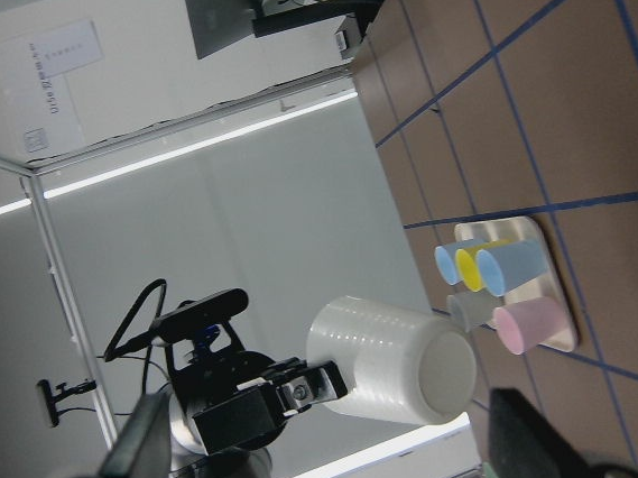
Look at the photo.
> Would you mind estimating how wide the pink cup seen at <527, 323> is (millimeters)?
62 mm
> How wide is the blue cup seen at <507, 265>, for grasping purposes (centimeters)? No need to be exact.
6 cm
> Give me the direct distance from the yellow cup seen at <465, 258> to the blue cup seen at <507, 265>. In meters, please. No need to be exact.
0.12 m
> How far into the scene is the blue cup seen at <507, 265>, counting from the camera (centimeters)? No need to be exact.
78 cm
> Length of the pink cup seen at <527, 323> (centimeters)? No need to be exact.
11 cm
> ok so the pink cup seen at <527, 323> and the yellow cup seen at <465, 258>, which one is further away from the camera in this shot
The yellow cup
